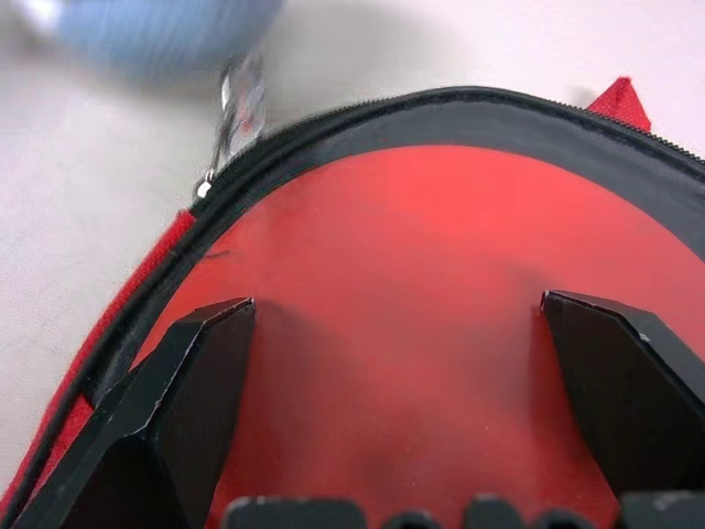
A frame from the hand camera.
- farther from viewpoint point (266, 472) vs point (130, 206): point (130, 206)
- deeper object, point (270, 161) vs point (214, 499): point (270, 161)
- sensor-to-point (322, 303) distance: 0.104 m
- farther of point (479, 32) and point (530, 147): point (479, 32)
- measured distance point (530, 147) to point (266, 472): 0.114 m
